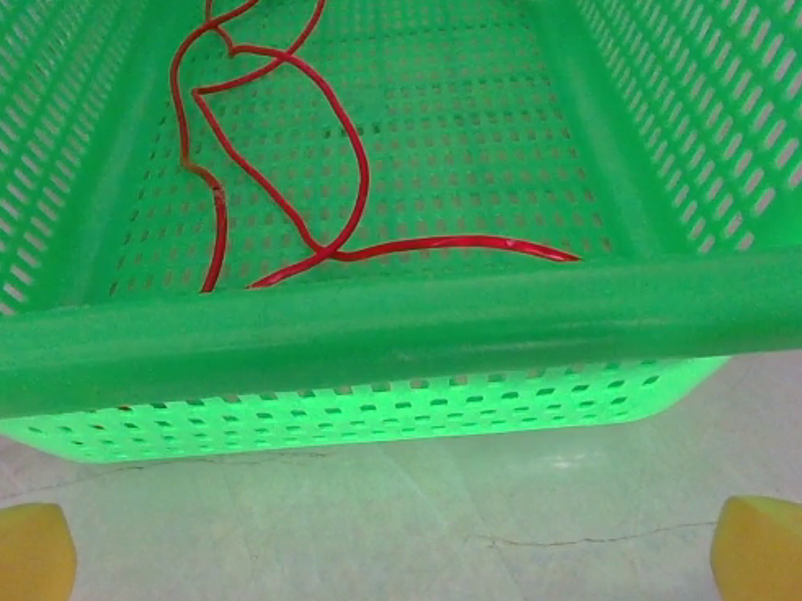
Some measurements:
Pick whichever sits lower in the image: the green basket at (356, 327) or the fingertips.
the fingertips
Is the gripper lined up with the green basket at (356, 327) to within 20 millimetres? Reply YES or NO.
NO
